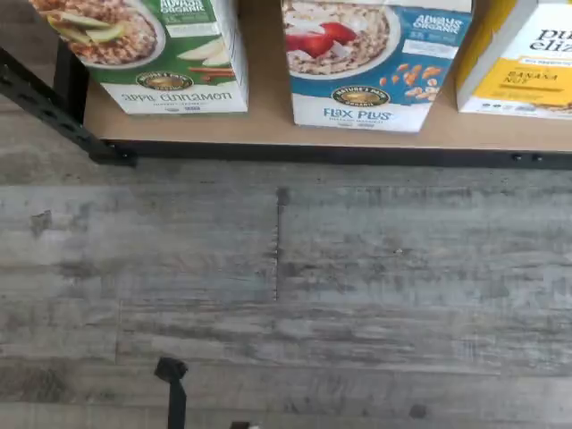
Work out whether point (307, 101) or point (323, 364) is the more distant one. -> point (323, 364)
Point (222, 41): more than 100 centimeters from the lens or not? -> no
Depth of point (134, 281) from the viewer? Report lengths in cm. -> 61.5 centimeters
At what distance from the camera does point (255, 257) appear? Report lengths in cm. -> 60.9 centimeters
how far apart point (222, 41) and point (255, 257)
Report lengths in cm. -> 26.3 centimeters
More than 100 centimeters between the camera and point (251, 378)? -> no
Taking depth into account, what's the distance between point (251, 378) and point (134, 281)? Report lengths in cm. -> 17.2 centimeters
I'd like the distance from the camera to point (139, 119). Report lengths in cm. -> 56.0 centimeters
